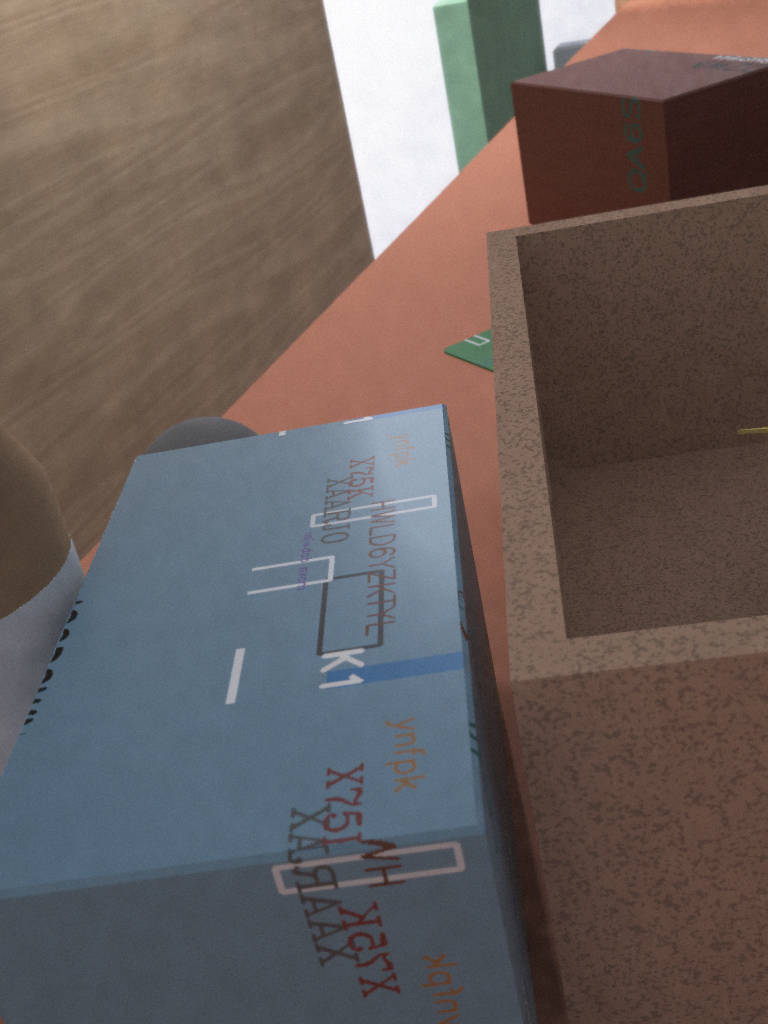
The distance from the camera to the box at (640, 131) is 19.0 inches.
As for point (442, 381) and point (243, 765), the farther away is point (442, 381).
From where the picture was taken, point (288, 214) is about 47.4 inches away.
